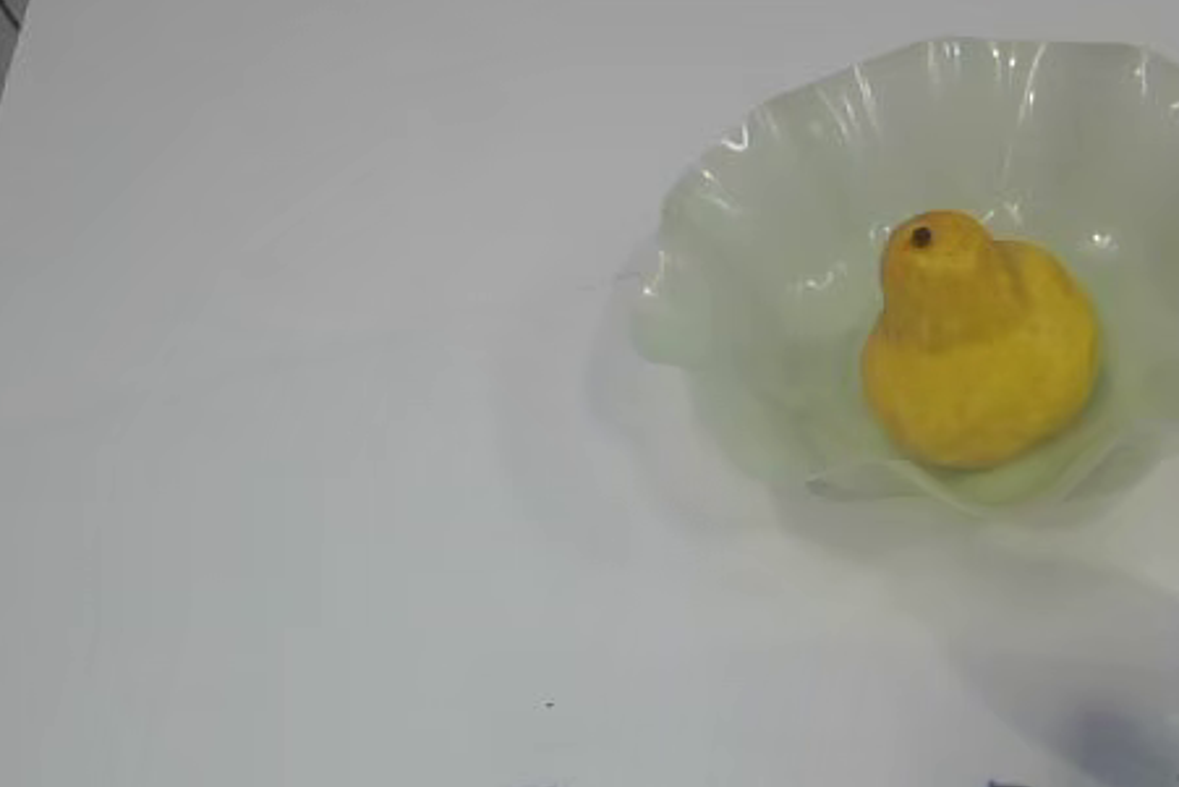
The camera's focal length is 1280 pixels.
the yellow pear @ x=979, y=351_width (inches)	2.7
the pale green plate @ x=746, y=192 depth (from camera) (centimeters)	46.5
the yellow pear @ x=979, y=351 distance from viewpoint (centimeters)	38.2
